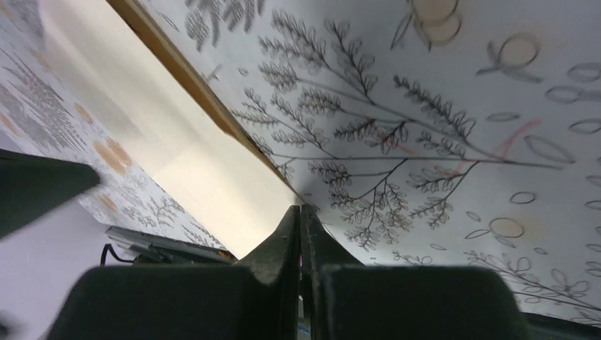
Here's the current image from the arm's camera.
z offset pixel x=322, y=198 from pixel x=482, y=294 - 10.6 cm.
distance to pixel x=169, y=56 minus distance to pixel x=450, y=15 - 6.3 cm.
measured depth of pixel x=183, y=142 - 17.4 cm.
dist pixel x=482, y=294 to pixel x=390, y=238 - 10.1 cm.
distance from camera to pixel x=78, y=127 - 27.9 cm.
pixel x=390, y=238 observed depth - 12.9 cm.
